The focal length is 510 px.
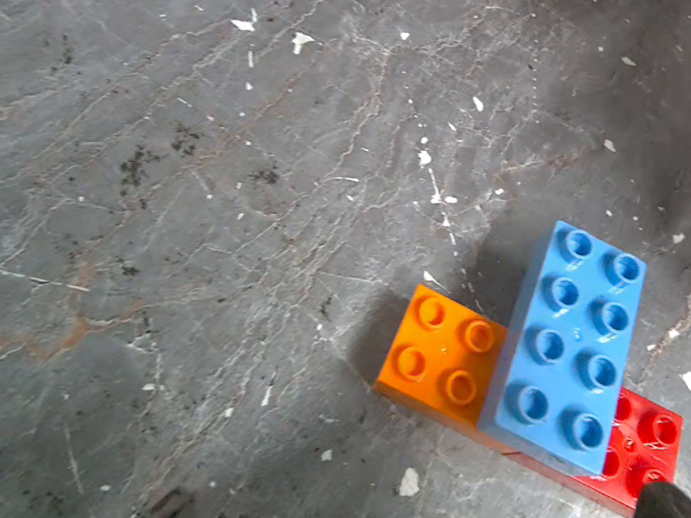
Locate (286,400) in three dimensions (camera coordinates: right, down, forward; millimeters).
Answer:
(-18, 43, 172)

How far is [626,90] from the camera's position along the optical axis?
22.4 cm

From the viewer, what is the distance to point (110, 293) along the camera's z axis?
18.3 cm

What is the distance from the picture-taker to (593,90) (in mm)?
223

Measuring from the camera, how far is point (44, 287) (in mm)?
183

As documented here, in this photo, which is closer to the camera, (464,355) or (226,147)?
(464,355)

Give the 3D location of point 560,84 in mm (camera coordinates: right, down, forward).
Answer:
(102, -77, 223)

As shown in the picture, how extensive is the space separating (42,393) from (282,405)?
0.071 metres

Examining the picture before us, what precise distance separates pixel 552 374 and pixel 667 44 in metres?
0.198

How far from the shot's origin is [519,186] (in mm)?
203

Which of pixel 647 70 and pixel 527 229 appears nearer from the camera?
pixel 527 229

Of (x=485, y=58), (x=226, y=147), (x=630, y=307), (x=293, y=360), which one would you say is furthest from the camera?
(x=485, y=58)

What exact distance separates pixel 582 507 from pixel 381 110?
0.159 metres

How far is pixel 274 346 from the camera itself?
178mm

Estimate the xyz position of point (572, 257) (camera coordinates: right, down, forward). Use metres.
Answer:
(0.070, -0.001, 0.147)

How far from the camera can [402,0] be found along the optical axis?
0.772 feet

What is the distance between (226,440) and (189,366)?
0.025 m

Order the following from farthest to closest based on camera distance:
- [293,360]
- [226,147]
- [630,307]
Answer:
[226,147]
[293,360]
[630,307]

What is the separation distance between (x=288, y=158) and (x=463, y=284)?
82 millimetres

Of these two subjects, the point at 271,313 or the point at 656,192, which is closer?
the point at 271,313

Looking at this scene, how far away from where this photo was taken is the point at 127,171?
19.8 centimetres

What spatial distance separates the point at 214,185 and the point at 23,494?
0.104 metres

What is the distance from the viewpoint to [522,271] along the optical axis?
190 millimetres
